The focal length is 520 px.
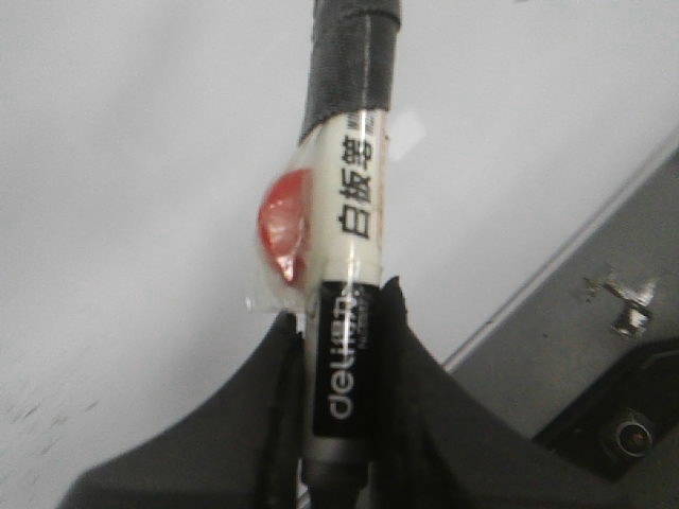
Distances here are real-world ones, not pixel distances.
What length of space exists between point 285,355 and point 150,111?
17.7 cm

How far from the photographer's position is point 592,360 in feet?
3.525

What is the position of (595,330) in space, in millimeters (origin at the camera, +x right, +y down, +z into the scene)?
(530, 206, 1088)

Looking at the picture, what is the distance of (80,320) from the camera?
0.898 feet

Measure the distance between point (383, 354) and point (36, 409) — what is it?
26.2cm

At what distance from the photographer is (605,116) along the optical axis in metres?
0.389

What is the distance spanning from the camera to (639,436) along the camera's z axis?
0.845m

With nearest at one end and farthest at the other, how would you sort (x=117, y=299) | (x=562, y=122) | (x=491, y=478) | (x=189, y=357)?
1. (x=491, y=478)
2. (x=117, y=299)
3. (x=189, y=357)
4. (x=562, y=122)

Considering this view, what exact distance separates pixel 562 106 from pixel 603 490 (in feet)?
1.139

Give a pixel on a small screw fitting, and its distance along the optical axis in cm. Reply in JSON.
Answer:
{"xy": [634, 315], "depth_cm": 107.6}

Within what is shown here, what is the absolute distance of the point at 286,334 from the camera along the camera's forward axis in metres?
0.109

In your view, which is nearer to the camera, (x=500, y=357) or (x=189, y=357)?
(x=189, y=357)

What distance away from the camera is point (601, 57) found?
0.358 m

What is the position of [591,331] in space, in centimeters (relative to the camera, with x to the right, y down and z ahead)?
(52.2, 20.9, 109.0)

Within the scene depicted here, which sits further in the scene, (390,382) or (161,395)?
(161,395)

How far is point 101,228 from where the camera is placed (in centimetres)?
25.5

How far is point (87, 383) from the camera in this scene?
29.3cm

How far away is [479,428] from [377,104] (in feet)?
0.226

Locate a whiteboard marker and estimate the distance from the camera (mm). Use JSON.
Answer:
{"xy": [350, 245], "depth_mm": 109}
